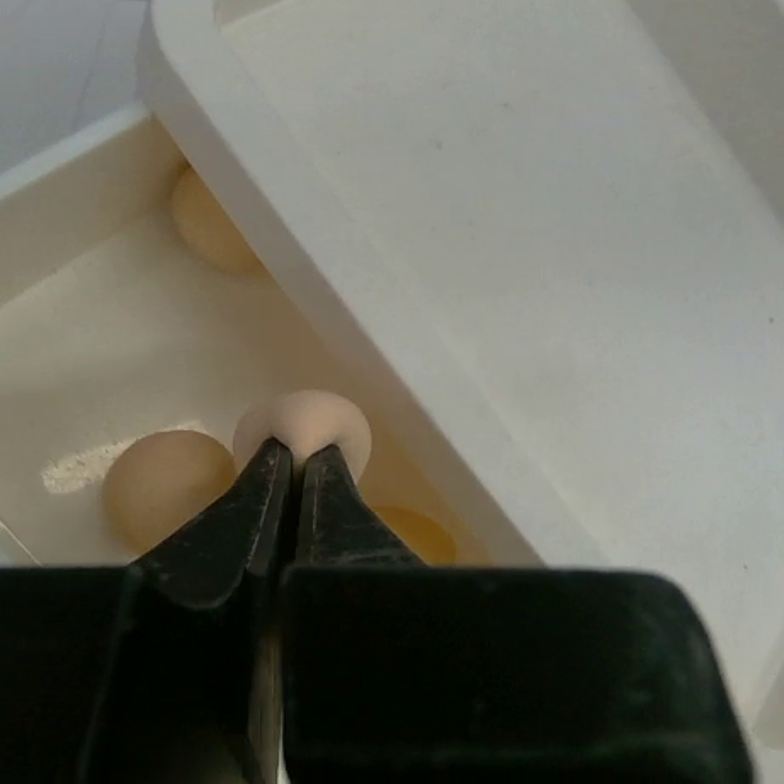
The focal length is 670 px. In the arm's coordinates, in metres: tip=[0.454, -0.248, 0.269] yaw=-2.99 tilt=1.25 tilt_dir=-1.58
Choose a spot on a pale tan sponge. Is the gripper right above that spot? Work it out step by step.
Pale tan sponge: at (308, 420)
Where the gripper would land: (297, 460)
Gap right in the image ~ -0.002 m
Gap up in the image ~ 0.006 m
Image right, in the arm's axes = (cos(yaw), sin(yaw)) = (cos(-2.99), sin(-2.99)) = (-0.989, -0.151)
Image up, in the arm's axes = (-sin(yaw), cos(yaw)) = (0.151, -0.989)
Move = gap right * image right + gap up * image up = -0.002 * (-0.989, -0.151) + 0.006 * (0.151, -0.989) = (0.003, -0.006) m
Target = tip + move = (0.454, -0.248) + (0.003, -0.006) = (0.457, -0.254) m
Distance to move = sqrt(0.003**2 + (-0.006)**2) = 0.007 m
Lined up (within 0.02 m)? 0.007 < 0.02, so yes
